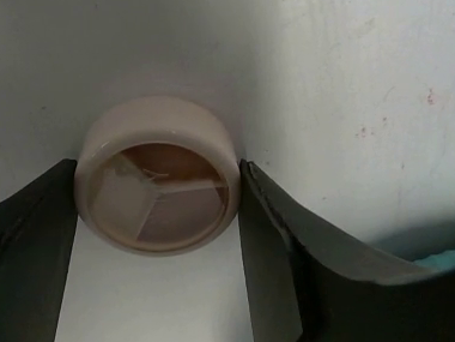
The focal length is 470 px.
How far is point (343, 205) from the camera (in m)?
0.161
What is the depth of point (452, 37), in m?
0.130
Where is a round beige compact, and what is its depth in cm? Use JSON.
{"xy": [158, 172], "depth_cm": 13.9}
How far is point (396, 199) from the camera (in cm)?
16.0
